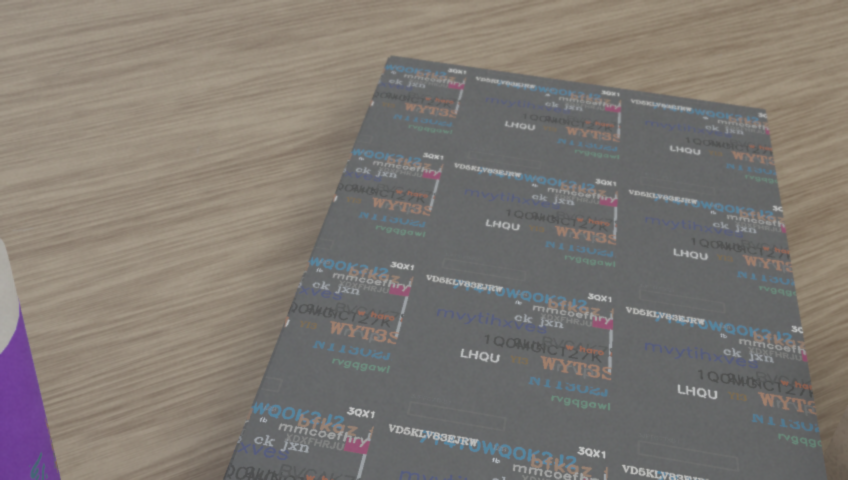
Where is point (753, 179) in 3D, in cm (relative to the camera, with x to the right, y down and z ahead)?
(11.0, -2.0, 35.3)

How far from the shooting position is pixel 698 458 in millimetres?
258

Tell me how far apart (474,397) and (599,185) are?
0.10 metres

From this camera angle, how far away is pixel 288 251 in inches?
13.14

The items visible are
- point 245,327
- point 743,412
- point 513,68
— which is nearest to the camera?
point 743,412

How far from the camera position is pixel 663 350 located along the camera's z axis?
0.29 metres

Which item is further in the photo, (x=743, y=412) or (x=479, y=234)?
(x=479, y=234)

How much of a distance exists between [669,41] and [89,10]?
0.815 ft

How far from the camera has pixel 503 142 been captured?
0.36 meters

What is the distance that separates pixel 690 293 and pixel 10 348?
0.19 metres

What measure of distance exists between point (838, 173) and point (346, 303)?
204 millimetres

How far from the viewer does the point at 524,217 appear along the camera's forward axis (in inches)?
12.91

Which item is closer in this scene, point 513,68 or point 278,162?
point 278,162

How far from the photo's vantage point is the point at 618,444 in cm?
26.0

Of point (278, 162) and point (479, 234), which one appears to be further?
point (278, 162)

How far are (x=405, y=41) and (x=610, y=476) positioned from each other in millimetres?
243

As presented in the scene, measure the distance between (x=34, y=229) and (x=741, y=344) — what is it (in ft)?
0.71

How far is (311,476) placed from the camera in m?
0.25

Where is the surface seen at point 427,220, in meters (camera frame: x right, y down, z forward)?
(0.001, -0.006, 0.323)

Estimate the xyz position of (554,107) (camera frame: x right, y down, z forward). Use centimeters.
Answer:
(4.7, -4.7, 37.9)

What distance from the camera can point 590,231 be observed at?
0.33 meters

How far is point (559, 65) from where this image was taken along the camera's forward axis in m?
0.44

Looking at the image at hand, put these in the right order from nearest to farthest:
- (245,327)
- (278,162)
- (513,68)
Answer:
(245,327) → (278,162) → (513,68)
